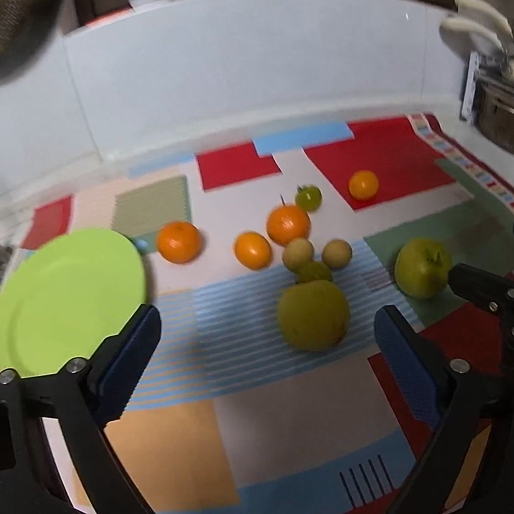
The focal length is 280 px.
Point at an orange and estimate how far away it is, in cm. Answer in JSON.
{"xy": [179, 243], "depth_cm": 24.3}
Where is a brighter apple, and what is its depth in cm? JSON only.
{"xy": [424, 264], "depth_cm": 18.4}
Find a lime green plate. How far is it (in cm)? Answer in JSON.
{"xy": [75, 293], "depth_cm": 23.4}
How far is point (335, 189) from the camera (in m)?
0.327
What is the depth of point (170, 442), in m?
0.141
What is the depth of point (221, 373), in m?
0.181
